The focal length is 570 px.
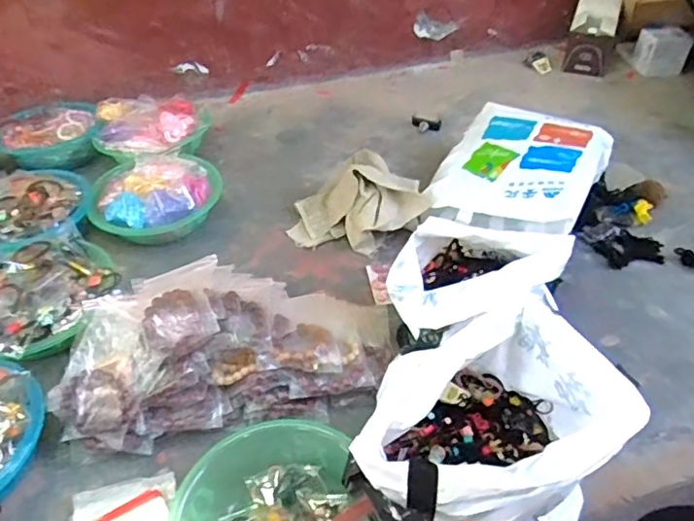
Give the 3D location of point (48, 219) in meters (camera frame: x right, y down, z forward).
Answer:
(-0.505, -0.070, 0.957)

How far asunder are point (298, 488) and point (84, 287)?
1.495 ft

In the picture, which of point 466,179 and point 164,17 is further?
point 164,17

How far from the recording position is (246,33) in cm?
139.5

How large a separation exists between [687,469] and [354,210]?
2.076 ft

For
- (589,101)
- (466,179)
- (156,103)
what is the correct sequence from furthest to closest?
(589,101) > (156,103) > (466,179)

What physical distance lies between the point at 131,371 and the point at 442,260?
48.2cm

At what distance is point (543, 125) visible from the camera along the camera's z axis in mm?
1083

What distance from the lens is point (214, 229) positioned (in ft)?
3.491

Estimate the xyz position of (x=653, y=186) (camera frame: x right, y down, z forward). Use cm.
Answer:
(59.2, -14.3, 109.2)

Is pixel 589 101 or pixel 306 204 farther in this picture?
pixel 589 101

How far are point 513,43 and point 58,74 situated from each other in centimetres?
122.2

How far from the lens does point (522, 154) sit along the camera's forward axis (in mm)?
1006

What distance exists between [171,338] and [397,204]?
476 mm

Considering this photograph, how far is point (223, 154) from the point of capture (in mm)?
1260

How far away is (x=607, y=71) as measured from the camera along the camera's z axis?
1639 millimetres

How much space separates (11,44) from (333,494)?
119.2 cm

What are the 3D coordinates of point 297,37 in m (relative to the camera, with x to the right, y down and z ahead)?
(-0.126, -0.571, 1.448)

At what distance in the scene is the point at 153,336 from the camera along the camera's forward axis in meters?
0.724

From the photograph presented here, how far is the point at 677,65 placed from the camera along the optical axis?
151.1cm

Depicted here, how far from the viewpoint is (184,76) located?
1.405m

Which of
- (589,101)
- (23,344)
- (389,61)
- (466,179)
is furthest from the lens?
(389,61)

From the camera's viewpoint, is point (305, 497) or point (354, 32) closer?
point (305, 497)
